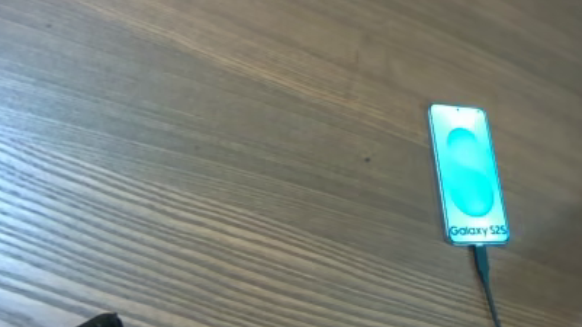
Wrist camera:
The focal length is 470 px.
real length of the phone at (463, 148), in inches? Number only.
5.6
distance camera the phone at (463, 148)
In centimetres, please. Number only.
47.9
